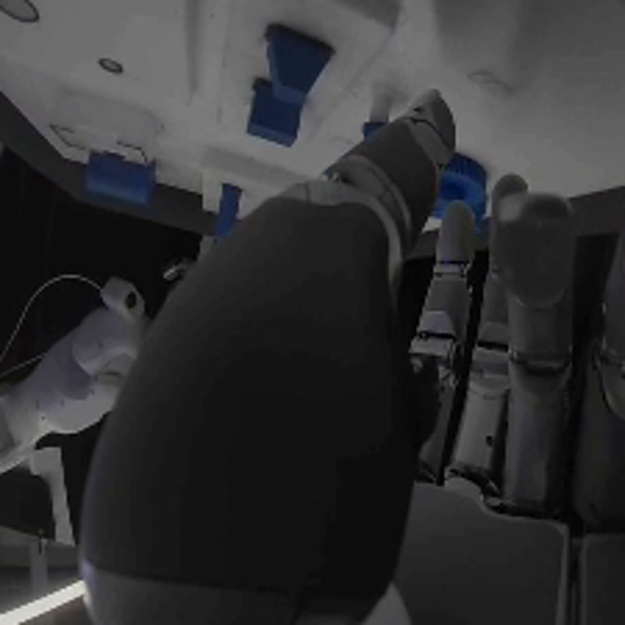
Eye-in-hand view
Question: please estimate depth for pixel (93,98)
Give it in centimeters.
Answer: Around 20.5 cm.

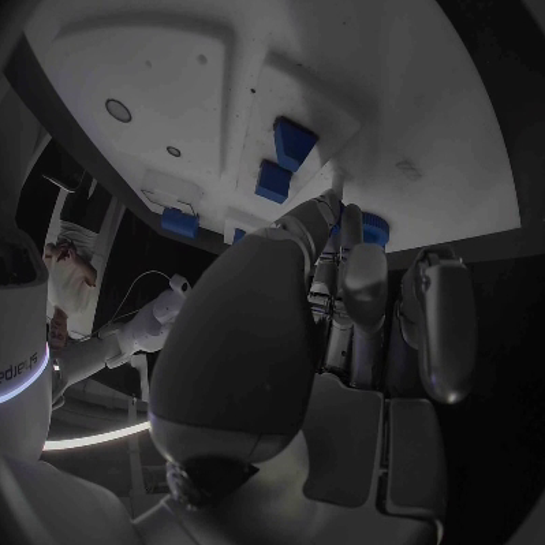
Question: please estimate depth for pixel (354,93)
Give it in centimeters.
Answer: Around 6.5 cm.

